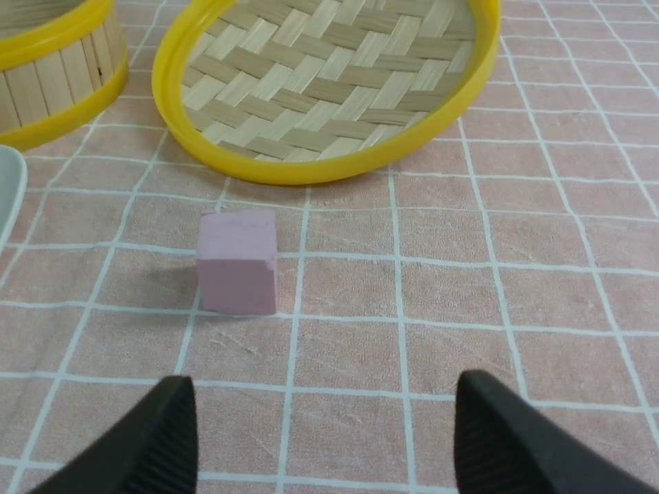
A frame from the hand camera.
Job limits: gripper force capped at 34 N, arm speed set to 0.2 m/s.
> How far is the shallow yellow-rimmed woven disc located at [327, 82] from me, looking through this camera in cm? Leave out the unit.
41.5
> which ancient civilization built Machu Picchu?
The Inca built Machu Picchu in the 15th century.
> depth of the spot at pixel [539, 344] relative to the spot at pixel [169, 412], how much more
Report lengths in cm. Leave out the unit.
18.1
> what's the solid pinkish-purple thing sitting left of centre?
a small cube
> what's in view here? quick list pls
pink cube, yellow-rimmed woven pieces, checked cloth, part of a white item
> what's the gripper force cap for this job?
34 N
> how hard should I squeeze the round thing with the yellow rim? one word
gently
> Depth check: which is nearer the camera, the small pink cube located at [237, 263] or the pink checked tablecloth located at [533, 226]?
small pink cube
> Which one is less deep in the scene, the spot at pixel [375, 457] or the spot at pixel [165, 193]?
spot at pixel [375, 457]
